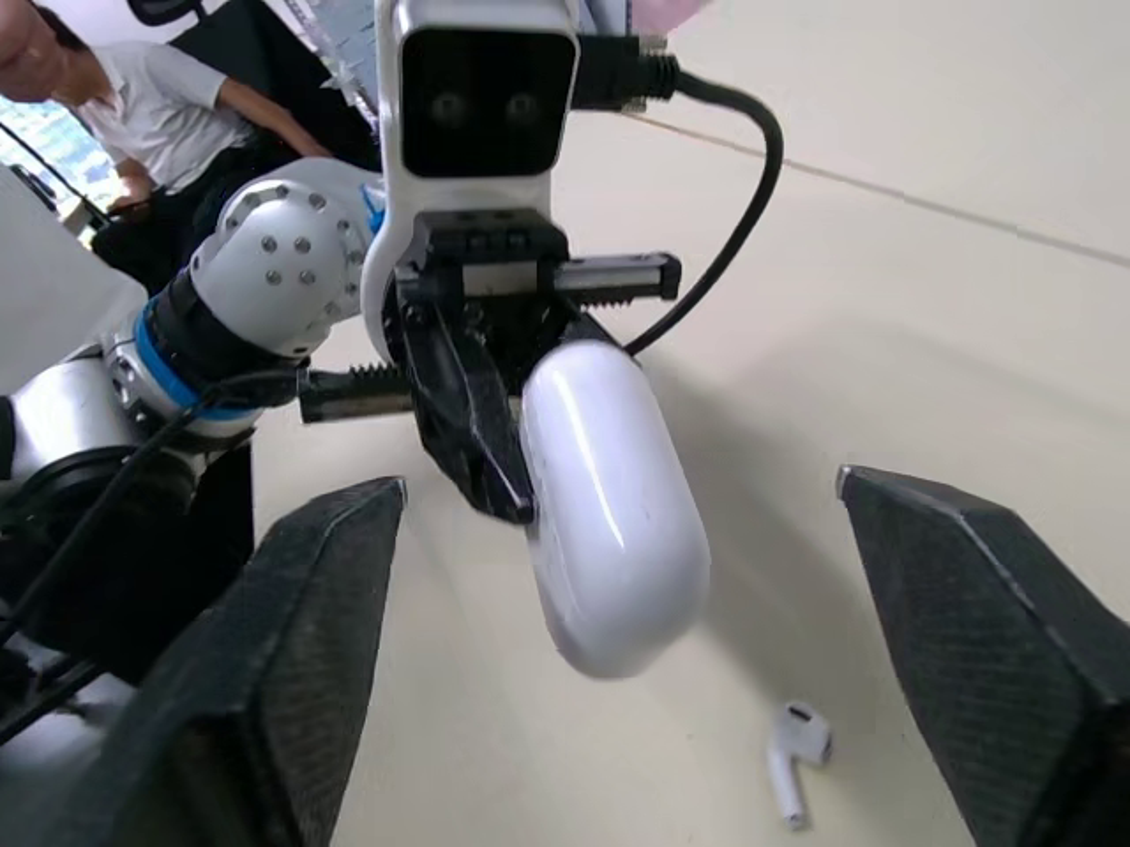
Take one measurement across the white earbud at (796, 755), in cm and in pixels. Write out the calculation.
Physical span ≈ 2.8 cm
Opposite edges: (779, 807), (812, 710)
Span in pixels = √((812 − 779)² + (807 − 710)²) = 102 px
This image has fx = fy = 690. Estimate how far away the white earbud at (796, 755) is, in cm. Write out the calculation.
Depth = focal length × physical span / span in pixels = 690 × 2.8 / 102 = 18.9 cm
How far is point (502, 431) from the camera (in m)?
0.124
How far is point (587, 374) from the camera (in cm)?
11.7
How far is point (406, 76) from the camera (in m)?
0.148
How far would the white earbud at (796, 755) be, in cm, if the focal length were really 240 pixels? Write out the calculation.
Depth = focal length × physical span / span in pixels = 240 × 2.8 / 102 = 6.6 cm
